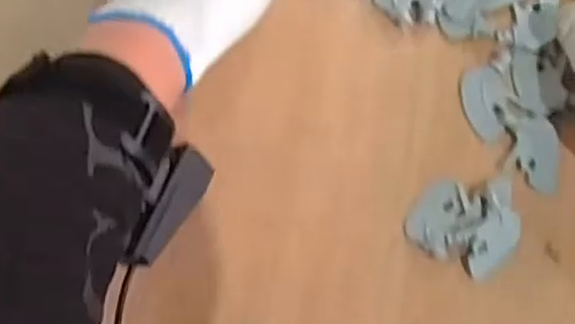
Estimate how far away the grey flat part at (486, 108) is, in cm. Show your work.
Edge pixels: (486, 64), (486, 142)
True size ≈ 4.5 cm
Apparent size = 142 - 64 = 78 px
Focal length ≈ 690 px
Distance from the camera = focal length · true size / apparent size = 690 · 4.5 / 78 = 39.8 cm
